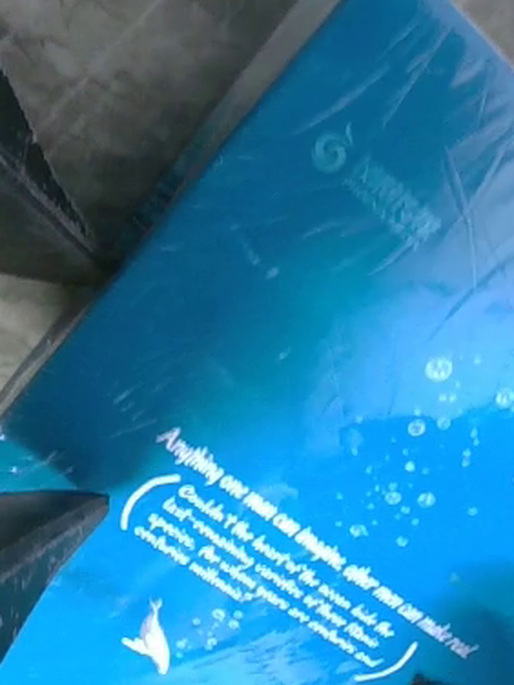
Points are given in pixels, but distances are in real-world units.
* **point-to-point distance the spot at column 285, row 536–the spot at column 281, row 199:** 7 cm.
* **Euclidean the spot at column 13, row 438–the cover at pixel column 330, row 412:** 6 cm.
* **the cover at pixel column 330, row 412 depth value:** 14 cm.
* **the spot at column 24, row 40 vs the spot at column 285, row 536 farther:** The spot at column 285, row 536.
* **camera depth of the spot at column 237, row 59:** 13 cm.
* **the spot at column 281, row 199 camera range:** 12 cm.
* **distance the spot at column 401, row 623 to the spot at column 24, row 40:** 15 cm.
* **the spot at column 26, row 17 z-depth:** 13 cm.
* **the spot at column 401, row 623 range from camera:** 16 cm.
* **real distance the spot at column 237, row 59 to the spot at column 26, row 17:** 4 cm.
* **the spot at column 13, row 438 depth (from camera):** 14 cm.
